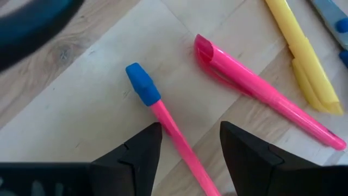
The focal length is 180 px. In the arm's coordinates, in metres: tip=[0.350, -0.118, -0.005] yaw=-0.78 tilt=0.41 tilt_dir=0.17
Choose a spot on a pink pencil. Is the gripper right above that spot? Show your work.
Pink pencil: at (163, 117)
Spot straight below the gripper: (188, 129)
Offset right in the image ≈ -0.018 m
Offset up in the image ≈ 0.009 m
Image right, in the arm's axes = (cos(yaw), sin(yaw)) = (cos(-0.78), sin(-0.78)) = (0.711, -0.703)
Image up, in the arm's axes = (-sin(yaw), cos(yaw)) = (0.703, 0.711)
Move = offset right × image right + offset up × image up = -0.018 × (0.711, -0.703) + 0.009 × (0.703, 0.711) = (-0.006, 0.019) m
Target = tip + move = (0.350, -0.118) + (-0.006, 0.019) = (0.344, -0.099) m
Length of the move = √((-0.006)² + 0.019²) = 0.01992 m
Lined up (within 0.02 m)? 0.01992 < 0.02, so yes
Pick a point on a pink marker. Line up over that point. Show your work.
Pink marker: at (261, 89)
Spot straight below the gripper: (188, 129)
Offset right in the image ≈ 0.046 m
Offset up in the image ≈ 0.026 m
Image right, in the arm's axes = (cos(yaw), sin(yaw)) = (cos(-0.78), sin(-0.78)) = (0.711, -0.703)
Image up, in the arm's axes = (-sin(yaw), cos(yaw)) = (0.703, 0.711)
Move = offset right × image right + offset up × image up = 0.046 × (0.711, -0.703) + 0.026 × (0.703, 0.711) = (0.051, -0.014) m
Target = tip + move = (0.350, -0.118) + (0.051, -0.014) = (0.401, -0.132) m
Length of the move = √(0.051² + (-0.014)²) = 0.053 m
Lined up before moving (within 0.02 m)? 0.053 ≥ 0.02, so no
